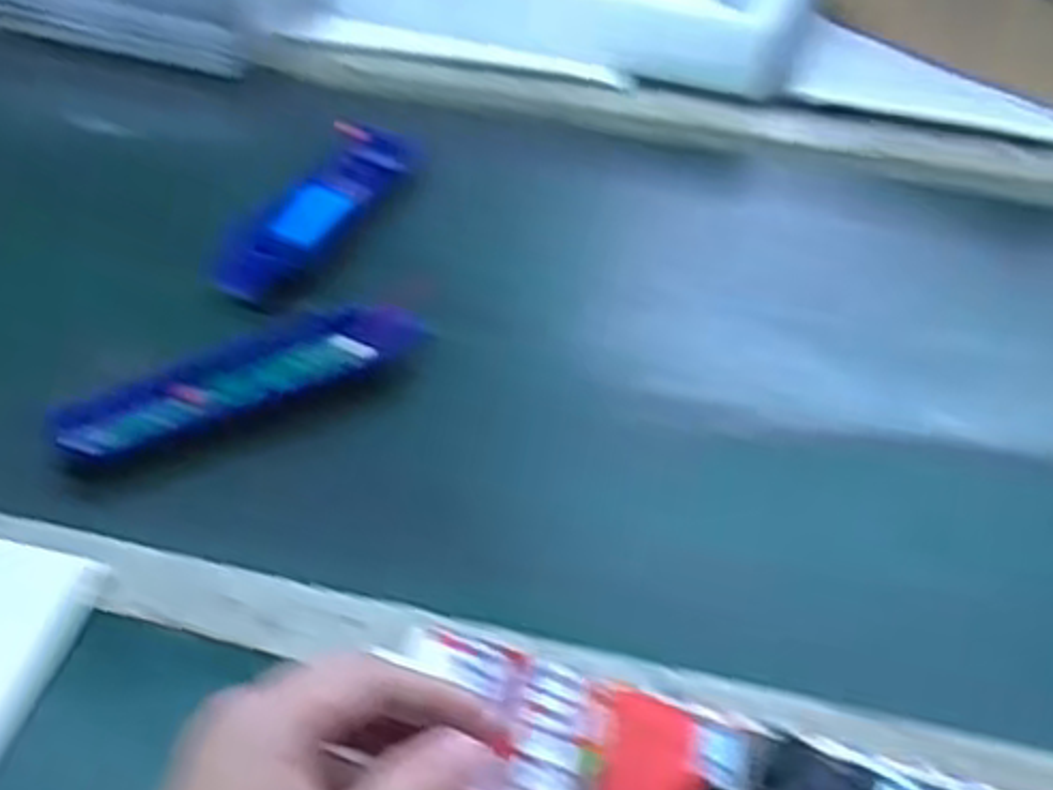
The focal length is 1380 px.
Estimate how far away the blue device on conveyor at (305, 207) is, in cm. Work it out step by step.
Edges: (391, 133), (234, 301)
True span: about 12.0 cm
Span in pixels = sqrt((391 - 234)^2 + (301 - 133)^2) = 230 px
Depth = focal length * true span / span in pixels = 1380 * 12.0 / 230 = 72.0 cm
